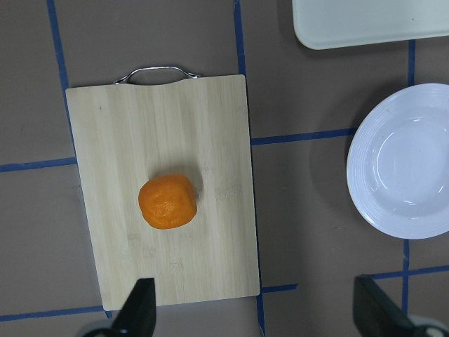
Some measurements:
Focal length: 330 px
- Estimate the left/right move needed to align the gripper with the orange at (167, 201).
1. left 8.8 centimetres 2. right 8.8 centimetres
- 1.
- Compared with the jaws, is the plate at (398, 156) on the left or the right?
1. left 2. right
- 2.
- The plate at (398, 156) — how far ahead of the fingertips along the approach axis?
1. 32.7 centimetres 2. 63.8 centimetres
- 1.
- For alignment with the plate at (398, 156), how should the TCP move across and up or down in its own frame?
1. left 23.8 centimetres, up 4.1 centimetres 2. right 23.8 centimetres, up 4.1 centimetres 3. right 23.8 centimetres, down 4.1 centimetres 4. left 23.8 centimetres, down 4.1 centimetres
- 2.
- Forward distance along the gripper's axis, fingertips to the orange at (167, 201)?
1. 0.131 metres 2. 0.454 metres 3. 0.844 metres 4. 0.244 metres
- 4.
